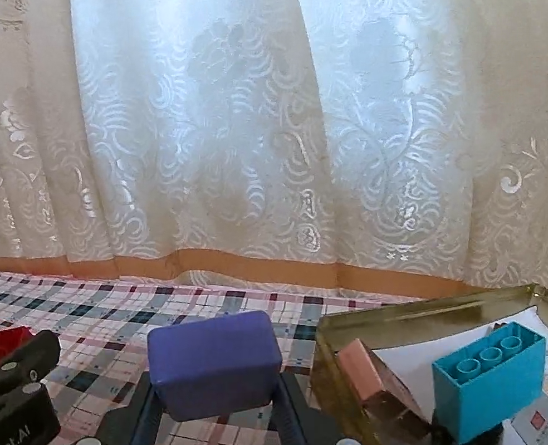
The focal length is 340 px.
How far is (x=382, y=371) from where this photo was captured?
169 millimetres

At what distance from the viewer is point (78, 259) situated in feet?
1.37

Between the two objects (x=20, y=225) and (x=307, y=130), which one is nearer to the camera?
(x=307, y=130)

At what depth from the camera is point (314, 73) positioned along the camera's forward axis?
1.014 ft

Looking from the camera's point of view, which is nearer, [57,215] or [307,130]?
[307,130]

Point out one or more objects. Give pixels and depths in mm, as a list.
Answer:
- purple block (214,380): 90 mm
- cyan brick (490,388): 130 mm
- pink block (366,371): 159 mm

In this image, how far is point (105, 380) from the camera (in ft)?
0.76

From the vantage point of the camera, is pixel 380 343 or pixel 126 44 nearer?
pixel 380 343

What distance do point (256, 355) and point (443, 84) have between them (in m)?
0.31

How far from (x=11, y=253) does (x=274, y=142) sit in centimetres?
45.2

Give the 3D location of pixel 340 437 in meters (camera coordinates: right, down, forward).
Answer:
(0.019, 0.054, 0.075)

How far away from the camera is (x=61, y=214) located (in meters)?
0.40

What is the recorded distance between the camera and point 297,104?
1.026 ft

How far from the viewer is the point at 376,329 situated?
25.8 cm

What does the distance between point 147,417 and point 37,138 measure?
0.44 metres

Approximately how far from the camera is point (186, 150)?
1.261ft

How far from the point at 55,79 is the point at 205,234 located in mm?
277

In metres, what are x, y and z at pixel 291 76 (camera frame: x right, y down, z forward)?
(0.021, -0.138, 0.302)
